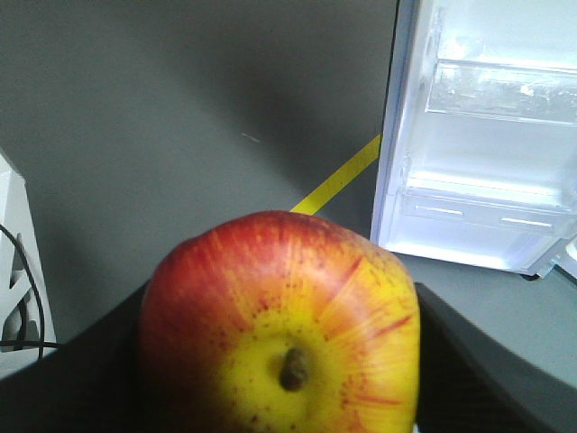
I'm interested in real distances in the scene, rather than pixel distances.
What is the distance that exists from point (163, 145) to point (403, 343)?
142.3 centimetres

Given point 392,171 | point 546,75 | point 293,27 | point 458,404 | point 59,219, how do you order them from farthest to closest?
1. point 293,27
2. point 59,219
3. point 392,171
4. point 546,75
5. point 458,404

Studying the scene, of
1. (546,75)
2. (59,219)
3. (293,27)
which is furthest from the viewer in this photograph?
(293,27)

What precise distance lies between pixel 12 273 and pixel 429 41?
0.60m

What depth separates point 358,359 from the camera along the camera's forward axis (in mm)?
92

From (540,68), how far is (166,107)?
49.77 inches

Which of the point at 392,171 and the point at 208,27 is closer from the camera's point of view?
the point at 392,171

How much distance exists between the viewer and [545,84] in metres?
0.48

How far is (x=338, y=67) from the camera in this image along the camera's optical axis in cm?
151.7

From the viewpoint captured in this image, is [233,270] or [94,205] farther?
[94,205]

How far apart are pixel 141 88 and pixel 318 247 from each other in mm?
1615

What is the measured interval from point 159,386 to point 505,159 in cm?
71.5

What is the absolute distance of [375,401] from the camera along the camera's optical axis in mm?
92

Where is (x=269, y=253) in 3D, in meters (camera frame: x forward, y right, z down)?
(0.096, -0.005, 0.011)

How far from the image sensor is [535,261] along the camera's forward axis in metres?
0.98

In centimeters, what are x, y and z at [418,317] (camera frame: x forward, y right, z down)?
(10.3, 2.9, 2.7)

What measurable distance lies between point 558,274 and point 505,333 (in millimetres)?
208

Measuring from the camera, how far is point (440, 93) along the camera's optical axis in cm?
51.1

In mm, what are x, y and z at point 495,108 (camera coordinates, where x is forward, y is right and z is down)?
(518, 234, -106)

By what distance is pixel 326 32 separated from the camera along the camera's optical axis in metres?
1.61

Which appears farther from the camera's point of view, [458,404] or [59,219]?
[59,219]

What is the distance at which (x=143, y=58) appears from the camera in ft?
5.40

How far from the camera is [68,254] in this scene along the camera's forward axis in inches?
50.30
